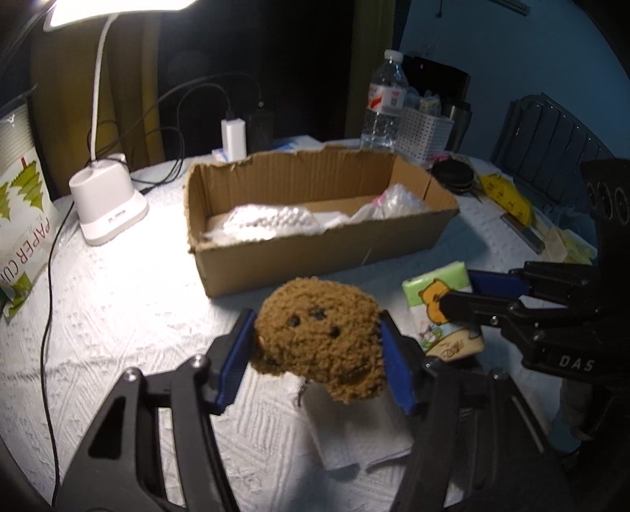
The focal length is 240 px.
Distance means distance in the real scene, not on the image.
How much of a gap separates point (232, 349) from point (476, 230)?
37.2 centimetres

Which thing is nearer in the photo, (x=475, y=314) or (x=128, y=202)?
(x=475, y=314)

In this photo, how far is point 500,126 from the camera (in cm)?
133.7

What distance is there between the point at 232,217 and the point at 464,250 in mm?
280

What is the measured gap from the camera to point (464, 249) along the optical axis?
0.905 ft

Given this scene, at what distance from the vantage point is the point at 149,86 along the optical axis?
0.302 metres

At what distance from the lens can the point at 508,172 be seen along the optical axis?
4.817 feet

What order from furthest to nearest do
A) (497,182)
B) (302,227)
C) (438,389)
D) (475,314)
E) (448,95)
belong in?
(448,95), (497,182), (302,227), (475,314), (438,389)

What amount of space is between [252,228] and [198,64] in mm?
689

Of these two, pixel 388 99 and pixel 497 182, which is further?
pixel 497 182

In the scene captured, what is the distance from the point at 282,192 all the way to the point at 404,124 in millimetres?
375

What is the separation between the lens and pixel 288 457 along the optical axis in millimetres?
111

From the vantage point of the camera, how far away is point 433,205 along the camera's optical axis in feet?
0.849

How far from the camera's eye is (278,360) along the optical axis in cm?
10.0

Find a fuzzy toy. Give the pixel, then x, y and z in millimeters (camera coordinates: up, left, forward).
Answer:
(319, 343), at (-37, -3, 97)

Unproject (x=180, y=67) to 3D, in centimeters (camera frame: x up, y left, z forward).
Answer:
(53.1, 37.5, 45.1)

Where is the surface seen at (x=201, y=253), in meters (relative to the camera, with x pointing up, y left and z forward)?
(0.001, 0.070, 0.140)

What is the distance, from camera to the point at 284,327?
0.102 meters
